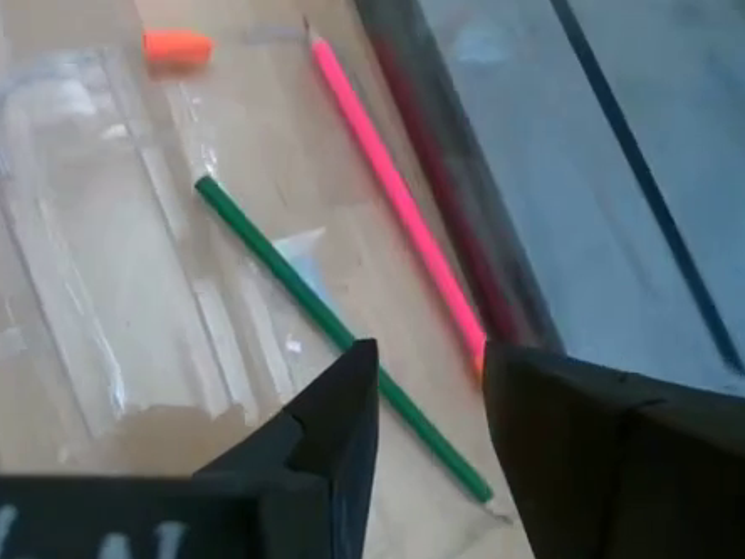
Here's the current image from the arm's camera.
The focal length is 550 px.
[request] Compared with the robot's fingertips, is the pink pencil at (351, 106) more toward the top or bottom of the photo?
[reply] top
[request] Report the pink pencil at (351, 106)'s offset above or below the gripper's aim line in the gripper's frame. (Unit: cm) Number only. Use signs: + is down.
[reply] -4.3
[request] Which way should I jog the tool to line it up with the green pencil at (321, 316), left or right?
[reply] left
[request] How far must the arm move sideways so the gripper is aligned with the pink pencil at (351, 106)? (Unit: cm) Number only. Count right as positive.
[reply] -2.3
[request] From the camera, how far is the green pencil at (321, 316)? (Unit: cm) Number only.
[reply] 20.7
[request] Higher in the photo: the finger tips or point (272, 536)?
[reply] the finger tips
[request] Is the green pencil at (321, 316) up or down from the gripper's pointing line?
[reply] down
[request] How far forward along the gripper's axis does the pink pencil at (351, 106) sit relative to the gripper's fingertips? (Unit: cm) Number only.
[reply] 15.9
